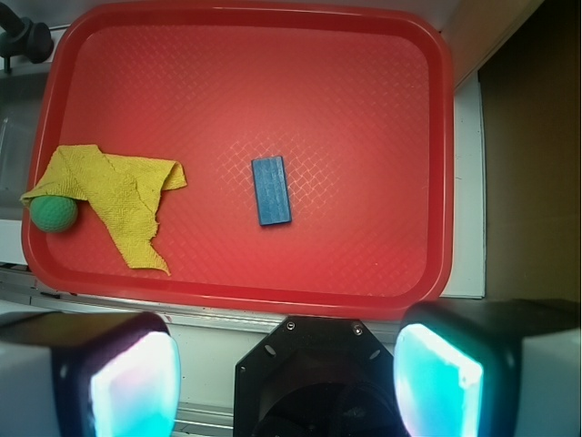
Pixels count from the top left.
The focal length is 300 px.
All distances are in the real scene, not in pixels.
Prompt: How far from the point at (72, 201) is the point at (471, 177)? Tell me briefly.
Response: Best guess: 14.9 inches.

Prompt: From this vantage point, how far off is the point at (205, 76)? Tell me briefly.
Response: Its depth is about 11.4 inches.

Prompt: How far is the point at (205, 76) from the point at (69, 213)? Tell me briefly.
Response: 7.2 inches or so.

